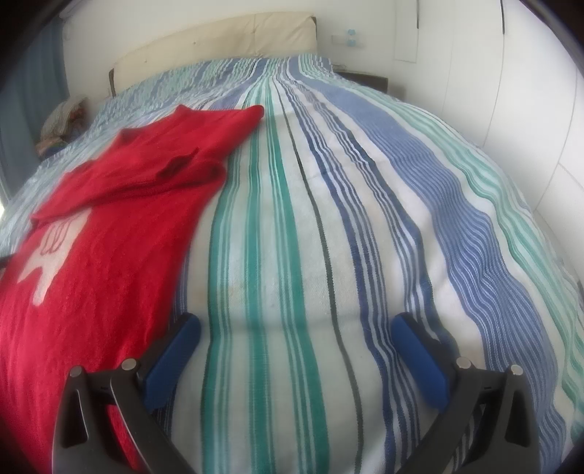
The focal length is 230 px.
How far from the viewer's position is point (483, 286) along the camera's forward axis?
82 millimetres

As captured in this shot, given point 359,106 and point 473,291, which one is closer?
point 473,291

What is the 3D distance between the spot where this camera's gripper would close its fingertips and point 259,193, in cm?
7.8

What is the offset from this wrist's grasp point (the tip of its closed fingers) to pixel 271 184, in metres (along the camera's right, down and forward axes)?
(-0.017, -0.081, 0.018)

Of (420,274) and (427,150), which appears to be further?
(427,150)

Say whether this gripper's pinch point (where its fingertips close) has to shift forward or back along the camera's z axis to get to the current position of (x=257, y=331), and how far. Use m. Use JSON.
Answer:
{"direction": "back", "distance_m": 0.042}

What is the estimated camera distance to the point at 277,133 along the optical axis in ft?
0.675

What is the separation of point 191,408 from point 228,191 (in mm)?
130

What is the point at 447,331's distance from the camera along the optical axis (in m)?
0.077

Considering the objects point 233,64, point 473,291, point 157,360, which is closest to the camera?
point 157,360

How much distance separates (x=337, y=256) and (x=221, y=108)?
1.164 ft

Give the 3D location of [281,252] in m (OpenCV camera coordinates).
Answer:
(-0.006, 0.001, 0.107)

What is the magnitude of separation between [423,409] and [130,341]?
132 millimetres

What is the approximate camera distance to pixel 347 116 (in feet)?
0.734

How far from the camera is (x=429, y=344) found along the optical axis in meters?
0.067

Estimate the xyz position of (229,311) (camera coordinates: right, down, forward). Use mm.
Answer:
(-28, 27, 91)

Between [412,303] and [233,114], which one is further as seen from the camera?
[233,114]

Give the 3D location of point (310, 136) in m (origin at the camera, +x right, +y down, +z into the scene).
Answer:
(0.015, -0.109, 0.195)

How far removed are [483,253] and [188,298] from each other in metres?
0.160

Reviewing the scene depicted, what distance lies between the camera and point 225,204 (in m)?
0.135

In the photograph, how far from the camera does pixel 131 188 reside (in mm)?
150

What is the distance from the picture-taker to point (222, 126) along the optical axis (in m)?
0.216

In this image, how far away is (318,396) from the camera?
69 millimetres

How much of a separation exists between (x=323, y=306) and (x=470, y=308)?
0.234 feet

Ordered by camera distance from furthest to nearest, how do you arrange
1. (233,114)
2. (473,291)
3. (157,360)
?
(233,114), (473,291), (157,360)

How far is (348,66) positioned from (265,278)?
188.0 cm

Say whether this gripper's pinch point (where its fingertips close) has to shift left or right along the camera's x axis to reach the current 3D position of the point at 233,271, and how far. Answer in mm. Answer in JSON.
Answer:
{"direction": "left", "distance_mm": 30}
